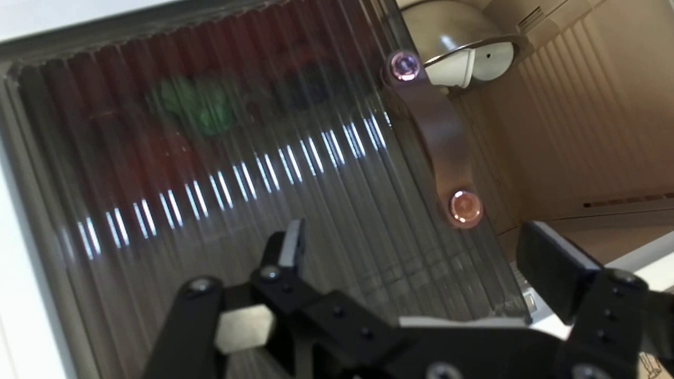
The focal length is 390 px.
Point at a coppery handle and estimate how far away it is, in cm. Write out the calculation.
Pixel: (429, 108)
Edges: (401, 51), (476, 224)
Apparent span = √((476 − 401)² + (224 − 51)²) = 189 px
True span ≈ 9.7 cm
Depth = focal length × true span / apparent span = 390 × 9.7 / 189 = 20.0 cm
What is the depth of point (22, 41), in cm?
17.6
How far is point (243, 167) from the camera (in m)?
0.185
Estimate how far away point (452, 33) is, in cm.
33.5
